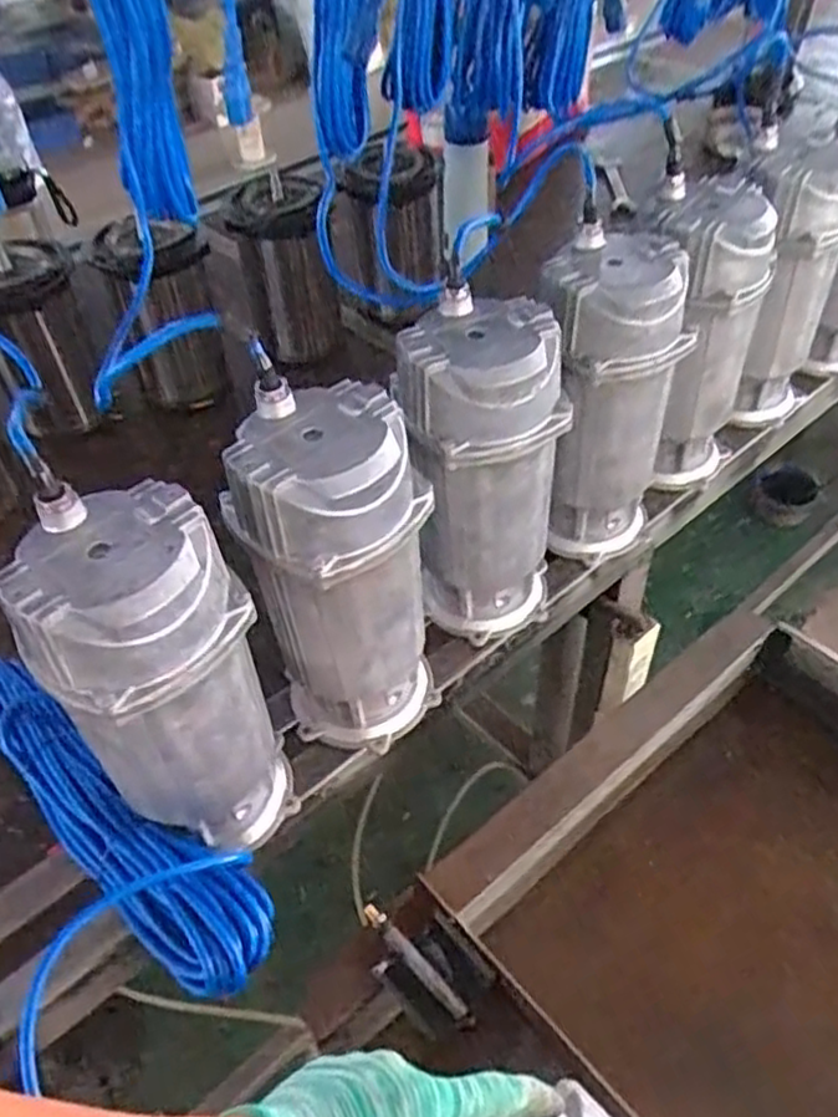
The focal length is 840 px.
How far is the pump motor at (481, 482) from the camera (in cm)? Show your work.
Endpoints: (465, 289), (516, 628)
True size ~ 30.0 cm
Apparent size = sqrt((516 - 465)**2 + (628 - 289)**2) = 343 px
Depth = focal length * true size / apparent size = 840 * 30.0 / 343 = 73.5 cm
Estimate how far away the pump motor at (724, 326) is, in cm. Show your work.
Endpoints: (703, 177), (714, 470)
True size ~ 29.9 cm
Apparent size = sqrt((714 - 703)**2 + (470 - 177)**2) = 293 px
Depth = focal length * true size / apparent size = 840 * 29.9 / 293 = 85.7 cm
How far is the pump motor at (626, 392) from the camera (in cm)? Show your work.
Endpoints: (598, 219), (611, 555)
True size ~ 31.9 cm
Apparent size = sqrt((611 - 598)**2 + (555 - 219)**2) = 336 px
Depth = focal length * true size / apparent size = 840 * 31.9 / 336 = 79.8 cm
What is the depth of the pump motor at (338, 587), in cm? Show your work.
Endpoints: (338, 382), (338, 748)
True size ~ 28.4 cm
Apparent size = 748 - 382 = 366 px
Depth = focal length * true size / apparent size = 840 * 28.4 / 366 = 65.2 cm
